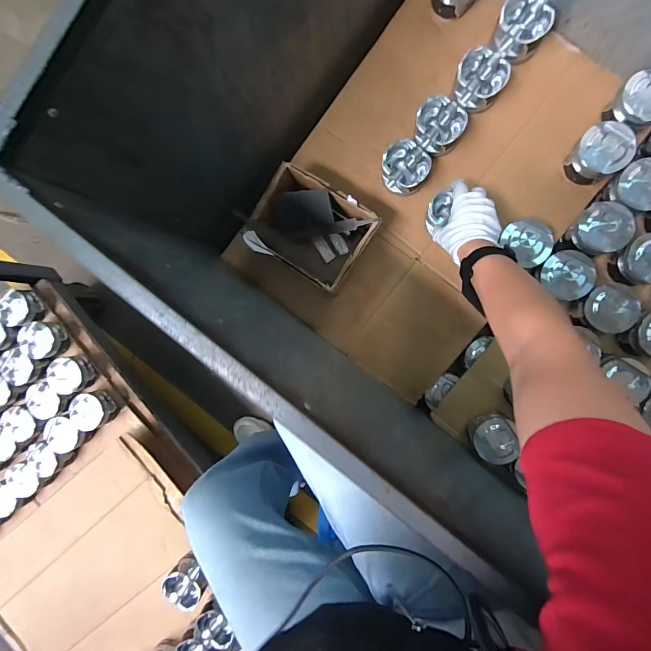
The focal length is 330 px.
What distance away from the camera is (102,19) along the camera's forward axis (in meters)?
0.28

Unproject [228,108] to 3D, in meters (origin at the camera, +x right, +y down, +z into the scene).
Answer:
(-0.136, -0.305, 0.466)

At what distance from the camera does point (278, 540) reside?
1.608 feet

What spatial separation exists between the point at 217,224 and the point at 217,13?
0.27 meters

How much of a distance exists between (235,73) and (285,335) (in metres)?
0.36

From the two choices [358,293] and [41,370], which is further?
[41,370]

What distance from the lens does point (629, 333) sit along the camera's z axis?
56.6cm

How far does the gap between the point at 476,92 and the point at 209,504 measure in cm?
80.3

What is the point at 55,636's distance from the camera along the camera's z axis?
79.7cm

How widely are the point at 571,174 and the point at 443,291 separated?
297 mm

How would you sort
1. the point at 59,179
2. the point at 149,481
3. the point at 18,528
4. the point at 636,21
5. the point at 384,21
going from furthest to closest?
1. the point at 18,528
2. the point at 149,481
3. the point at 384,21
4. the point at 636,21
5. the point at 59,179

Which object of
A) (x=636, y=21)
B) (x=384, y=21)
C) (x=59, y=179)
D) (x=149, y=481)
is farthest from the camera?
(x=149, y=481)

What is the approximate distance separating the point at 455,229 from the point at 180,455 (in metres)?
0.83

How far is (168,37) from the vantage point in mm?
342

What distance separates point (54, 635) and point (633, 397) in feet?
4.42

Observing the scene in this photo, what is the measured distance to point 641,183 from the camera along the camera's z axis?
0.54 m

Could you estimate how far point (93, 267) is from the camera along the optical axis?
27.7 centimetres

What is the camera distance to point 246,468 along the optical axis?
1.956 feet

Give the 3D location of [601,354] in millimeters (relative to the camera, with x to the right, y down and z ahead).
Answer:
(477, 51, 572)

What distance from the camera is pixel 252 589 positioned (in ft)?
1.53

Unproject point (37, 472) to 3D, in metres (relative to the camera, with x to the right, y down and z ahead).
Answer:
(-0.706, 0.359, 0.812)

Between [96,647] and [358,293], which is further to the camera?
[96,647]
